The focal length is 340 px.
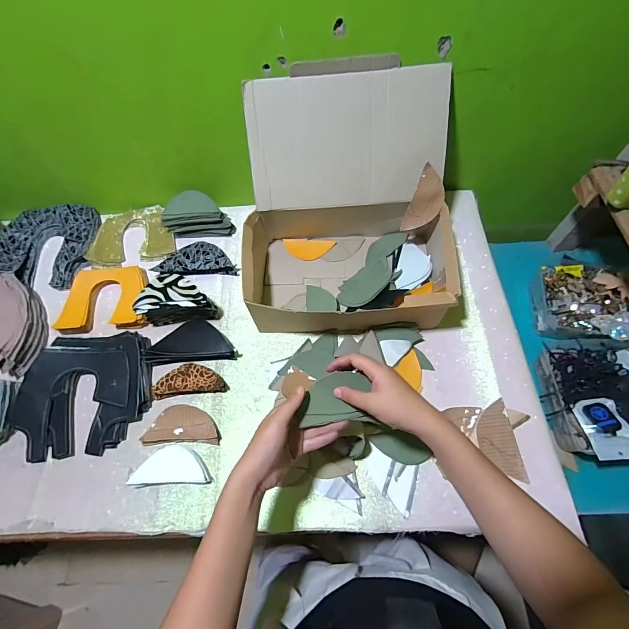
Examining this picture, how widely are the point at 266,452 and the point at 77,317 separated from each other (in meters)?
0.470

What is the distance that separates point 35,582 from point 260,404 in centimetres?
111.8

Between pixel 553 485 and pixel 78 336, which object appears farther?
pixel 78 336

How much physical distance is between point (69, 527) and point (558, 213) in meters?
1.049

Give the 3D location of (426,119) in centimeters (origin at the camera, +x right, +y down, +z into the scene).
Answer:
(17.3, -30.0, 51.9)

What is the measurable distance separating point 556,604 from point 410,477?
21.0cm

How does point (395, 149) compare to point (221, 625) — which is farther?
point (395, 149)

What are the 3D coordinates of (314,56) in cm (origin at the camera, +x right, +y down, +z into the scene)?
(0.0, -36.6, 47.9)

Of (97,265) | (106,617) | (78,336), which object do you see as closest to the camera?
(78,336)

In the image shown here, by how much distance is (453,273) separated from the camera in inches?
20.10

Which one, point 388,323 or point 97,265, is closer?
point 388,323

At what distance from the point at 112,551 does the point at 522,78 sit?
1.559 m

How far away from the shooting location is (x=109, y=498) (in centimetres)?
49.4

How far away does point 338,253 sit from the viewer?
0.658 metres

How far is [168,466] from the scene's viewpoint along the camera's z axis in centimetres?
50.1

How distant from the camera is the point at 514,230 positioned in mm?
785

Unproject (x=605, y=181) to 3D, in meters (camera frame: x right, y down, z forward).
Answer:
(0.483, -0.221, 0.559)

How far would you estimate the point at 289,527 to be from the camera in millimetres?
466

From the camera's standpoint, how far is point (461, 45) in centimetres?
48.2

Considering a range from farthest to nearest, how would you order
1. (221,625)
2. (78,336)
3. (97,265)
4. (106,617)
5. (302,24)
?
(106,617), (97,265), (78,336), (302,24), (221,625)

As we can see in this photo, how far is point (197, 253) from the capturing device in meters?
0.656

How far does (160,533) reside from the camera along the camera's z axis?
1.536ft

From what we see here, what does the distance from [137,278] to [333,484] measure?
50.0 centimetres
